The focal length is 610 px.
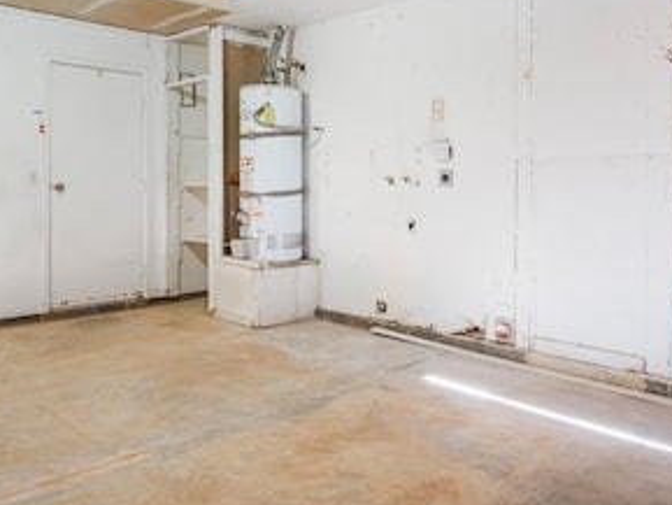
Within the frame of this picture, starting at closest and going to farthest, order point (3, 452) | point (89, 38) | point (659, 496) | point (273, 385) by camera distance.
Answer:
point (659, 496)
point (3, 452)
point (273, 385)
point (89, 38)

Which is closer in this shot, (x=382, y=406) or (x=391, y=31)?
(x=382, y=406)

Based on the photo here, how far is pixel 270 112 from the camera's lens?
5.15m

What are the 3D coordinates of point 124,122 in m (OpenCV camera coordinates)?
(-2.00, -1.27, 5.96)

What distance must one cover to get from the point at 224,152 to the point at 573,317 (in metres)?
3.40

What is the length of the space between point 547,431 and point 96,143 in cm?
472

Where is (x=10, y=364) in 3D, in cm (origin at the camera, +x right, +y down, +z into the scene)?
(-211, 71, 428)

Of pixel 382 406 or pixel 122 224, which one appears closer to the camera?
pixel 382 406

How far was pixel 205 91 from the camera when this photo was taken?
6448 millimetres

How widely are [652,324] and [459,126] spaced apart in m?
1.87

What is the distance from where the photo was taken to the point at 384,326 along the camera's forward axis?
4984mm

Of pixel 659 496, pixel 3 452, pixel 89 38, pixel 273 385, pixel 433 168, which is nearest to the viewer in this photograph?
pixel 659 496

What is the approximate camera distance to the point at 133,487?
2.55 m

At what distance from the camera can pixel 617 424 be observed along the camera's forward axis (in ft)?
9.86

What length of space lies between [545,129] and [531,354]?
149cm

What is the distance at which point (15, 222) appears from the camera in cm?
543

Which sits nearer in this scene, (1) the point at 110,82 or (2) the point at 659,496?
(2) the point at 659,496

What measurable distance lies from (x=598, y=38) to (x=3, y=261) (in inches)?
195

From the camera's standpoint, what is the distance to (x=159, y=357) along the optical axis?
171 inches

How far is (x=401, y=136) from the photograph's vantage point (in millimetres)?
4759

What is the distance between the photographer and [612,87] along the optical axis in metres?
3.46

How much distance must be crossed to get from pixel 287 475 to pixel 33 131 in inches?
166

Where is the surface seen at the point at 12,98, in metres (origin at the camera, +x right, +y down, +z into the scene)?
(-2.69, -1.31, 5.30)
